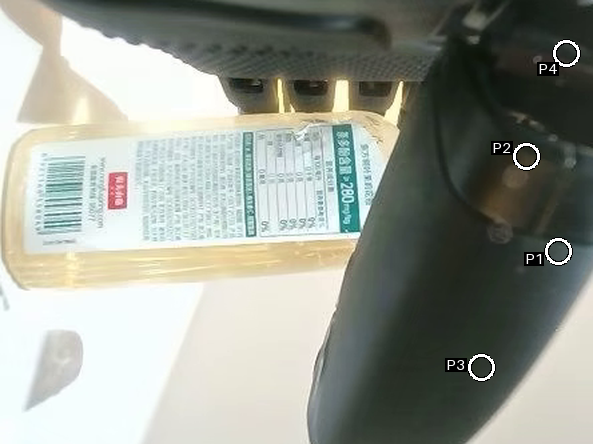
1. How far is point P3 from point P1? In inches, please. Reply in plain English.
Straight-line distance, point P3 to point P1: 0.8 in.
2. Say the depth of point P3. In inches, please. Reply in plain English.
Point P3 sits 2.2 in from the camera.
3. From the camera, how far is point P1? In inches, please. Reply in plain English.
The distance between the camera and point P1 comes out to 1.8 in.
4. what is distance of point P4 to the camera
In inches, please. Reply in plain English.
Measured from the camera, point P4 is 1.8 in away.
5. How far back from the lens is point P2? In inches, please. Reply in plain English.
In this image, the depth of point P2 is roughly 1.7 in.
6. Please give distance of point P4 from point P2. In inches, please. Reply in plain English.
Measured in 3D, the distance from point P4 to point P2 is 0.7 in.
